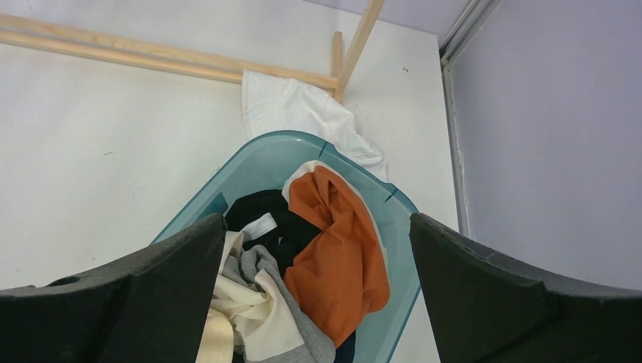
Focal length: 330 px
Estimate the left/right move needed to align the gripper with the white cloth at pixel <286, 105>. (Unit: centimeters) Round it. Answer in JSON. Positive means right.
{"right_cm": -5}

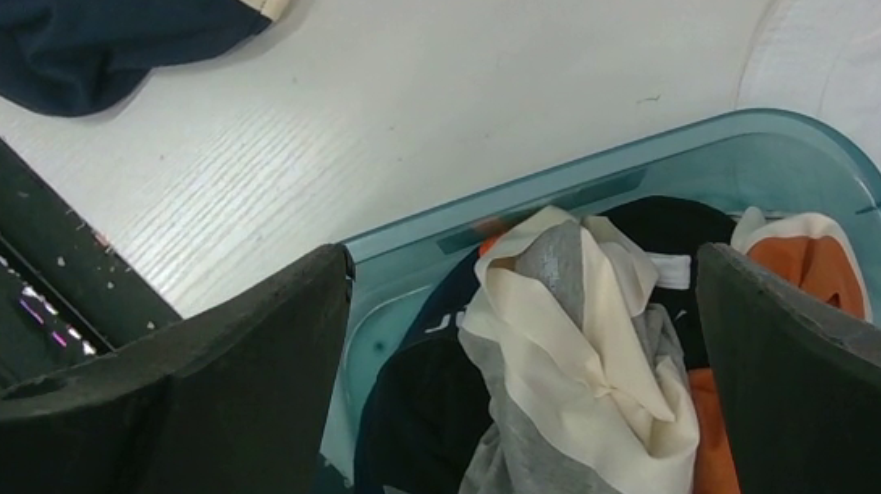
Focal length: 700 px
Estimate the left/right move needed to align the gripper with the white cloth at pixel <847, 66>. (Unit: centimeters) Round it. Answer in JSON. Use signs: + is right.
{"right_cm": 21}

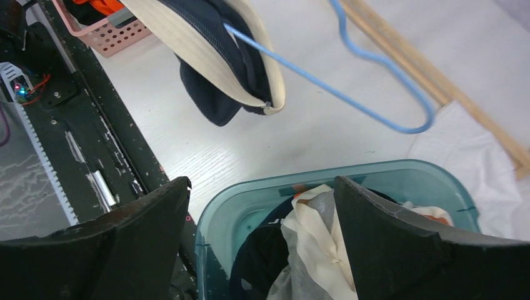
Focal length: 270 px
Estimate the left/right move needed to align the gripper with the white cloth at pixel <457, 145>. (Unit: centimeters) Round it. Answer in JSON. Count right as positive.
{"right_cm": 31}

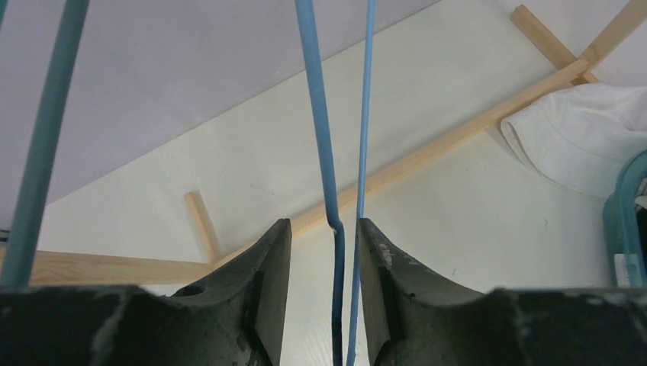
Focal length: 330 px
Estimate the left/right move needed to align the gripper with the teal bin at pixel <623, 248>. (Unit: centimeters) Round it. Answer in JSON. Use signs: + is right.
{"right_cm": 31}

